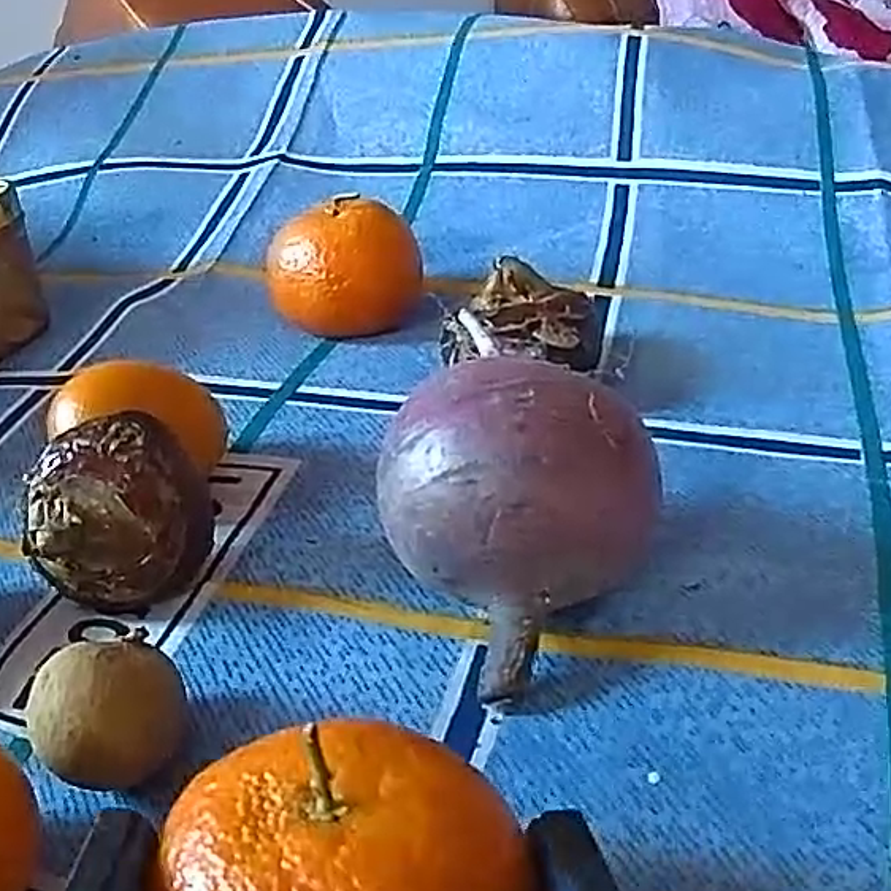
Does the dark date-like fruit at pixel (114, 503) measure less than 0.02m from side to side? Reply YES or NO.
NO
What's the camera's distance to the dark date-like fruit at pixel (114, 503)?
0.187m
